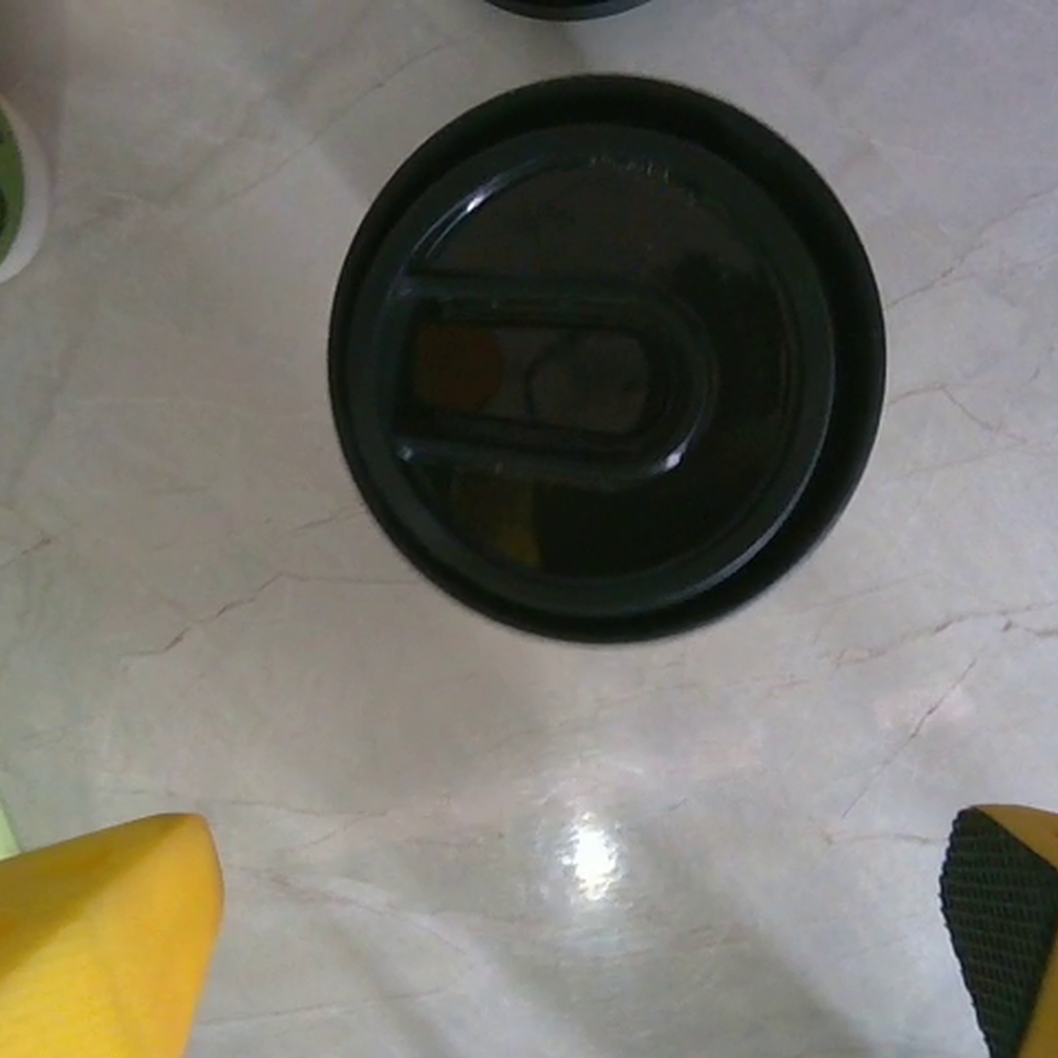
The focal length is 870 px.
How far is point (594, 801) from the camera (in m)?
0.274
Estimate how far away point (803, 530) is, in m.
0.133
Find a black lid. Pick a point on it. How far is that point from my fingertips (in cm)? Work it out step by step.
Where the fingertips would meet: at (583, 858), depth ≈ 9.3 cm
Black lid: at (607, 329), depth ≈ 12.5 cm
Forward = object depth - fingertip depth = 12.5 - 9.3 = 3.2 cm
Right of the fingertips ≈ 0.4 cm
Down from the fingertips ≈ -6.4 cm
Distance = √(forward² + right² + down²) = √(3.2² + 0.4² + (-6.4)²) = 7.2 cm
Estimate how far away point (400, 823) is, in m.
0.287
